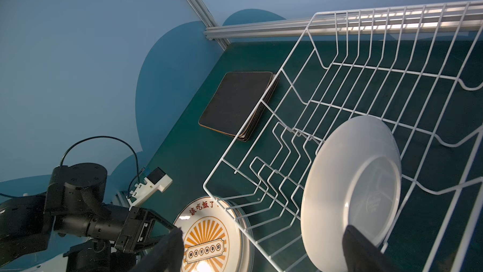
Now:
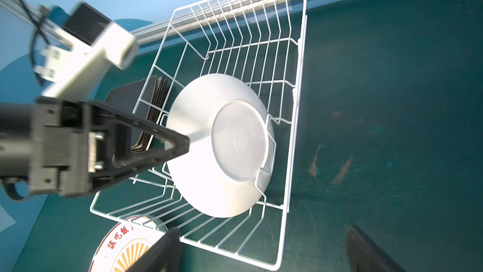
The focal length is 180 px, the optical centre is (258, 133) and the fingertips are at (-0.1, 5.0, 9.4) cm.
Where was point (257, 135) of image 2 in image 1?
[388, 197]
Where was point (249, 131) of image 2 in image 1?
[383, 192]
